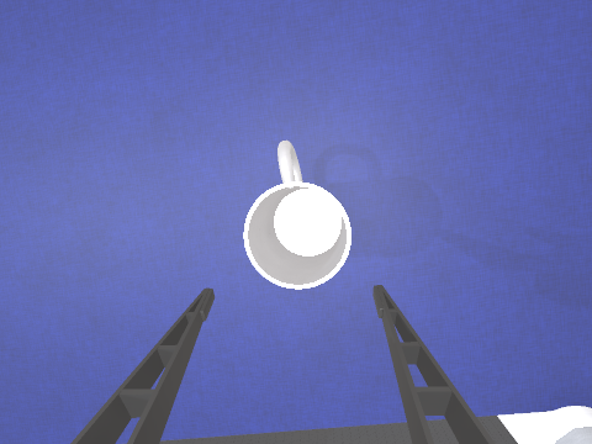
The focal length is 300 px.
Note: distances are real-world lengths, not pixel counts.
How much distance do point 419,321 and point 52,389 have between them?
426mm

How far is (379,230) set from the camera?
306 mm

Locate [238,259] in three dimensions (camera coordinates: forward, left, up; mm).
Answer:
(325, 61, -40)

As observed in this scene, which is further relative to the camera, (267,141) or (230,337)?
(230,337)

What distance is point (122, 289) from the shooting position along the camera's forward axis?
34.3cm

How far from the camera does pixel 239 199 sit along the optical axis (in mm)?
319

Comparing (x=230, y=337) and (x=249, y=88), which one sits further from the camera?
(x=230, y=337)

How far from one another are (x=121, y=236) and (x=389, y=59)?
13.06 inches

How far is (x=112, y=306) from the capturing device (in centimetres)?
34.6

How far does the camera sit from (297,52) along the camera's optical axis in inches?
11.77

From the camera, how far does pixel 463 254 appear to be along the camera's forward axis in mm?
299

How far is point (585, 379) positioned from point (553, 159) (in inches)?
8.81

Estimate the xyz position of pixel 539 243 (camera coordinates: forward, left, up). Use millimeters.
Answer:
(289, -239, -21)

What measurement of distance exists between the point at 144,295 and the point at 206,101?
0.22m

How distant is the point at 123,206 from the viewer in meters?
0.33

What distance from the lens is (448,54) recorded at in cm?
28.3
